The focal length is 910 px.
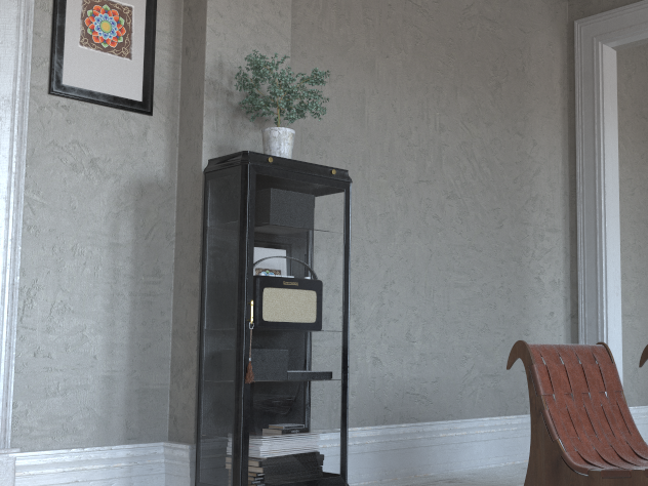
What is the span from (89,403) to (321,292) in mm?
1032

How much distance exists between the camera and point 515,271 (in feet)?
18.6

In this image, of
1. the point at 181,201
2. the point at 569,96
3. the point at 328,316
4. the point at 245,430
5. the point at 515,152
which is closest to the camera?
the point at 245,430

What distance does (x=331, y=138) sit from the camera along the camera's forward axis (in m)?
4.75

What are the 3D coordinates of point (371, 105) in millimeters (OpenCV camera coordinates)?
(261, -752, 4960)

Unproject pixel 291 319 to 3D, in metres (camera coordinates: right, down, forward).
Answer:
(-0.13, 0.31, 3.71)

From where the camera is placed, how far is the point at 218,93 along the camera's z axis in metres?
4.08

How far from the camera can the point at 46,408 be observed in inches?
145

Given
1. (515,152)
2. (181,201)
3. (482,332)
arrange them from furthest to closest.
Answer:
(515,152) → (482,332) → (181,201)

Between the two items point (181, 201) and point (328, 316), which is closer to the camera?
point (328, 316)

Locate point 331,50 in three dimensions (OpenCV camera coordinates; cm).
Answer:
(4, -101, 480)

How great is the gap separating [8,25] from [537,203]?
345 centimetres

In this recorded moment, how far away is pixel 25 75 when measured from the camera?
3.72 meters

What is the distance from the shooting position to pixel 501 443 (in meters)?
5.42

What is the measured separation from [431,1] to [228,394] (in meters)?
2.86

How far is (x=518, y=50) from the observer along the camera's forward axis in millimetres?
5862

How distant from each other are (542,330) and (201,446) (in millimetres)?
2851

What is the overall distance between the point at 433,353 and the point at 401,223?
30.1 inches

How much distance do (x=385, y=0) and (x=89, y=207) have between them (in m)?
2.16

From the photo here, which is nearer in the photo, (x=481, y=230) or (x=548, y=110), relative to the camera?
(x=481, y=230)

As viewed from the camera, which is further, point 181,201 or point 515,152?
point 515,152

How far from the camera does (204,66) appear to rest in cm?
405

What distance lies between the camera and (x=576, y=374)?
10.00ft
